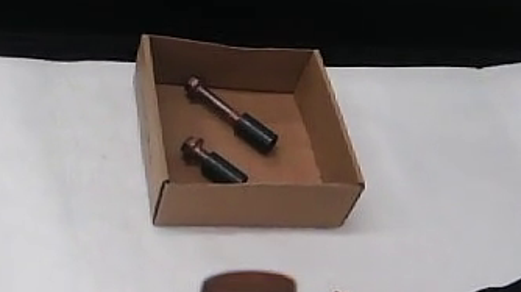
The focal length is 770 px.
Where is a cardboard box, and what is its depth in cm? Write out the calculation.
Pixel: (312, 150)
Opposite edges: (140, 130), (346, 133)
Apparent size = √((346 - 140)² + (133 - 130)²) = 206 px
Actual size ≈ 15.9 cm
Depth = focal length · actual size / apparent size = 770 · 15.9 / 206 = 59.4 cm
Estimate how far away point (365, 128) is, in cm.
67.8
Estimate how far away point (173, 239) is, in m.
0.55
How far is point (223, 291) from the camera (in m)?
0.11
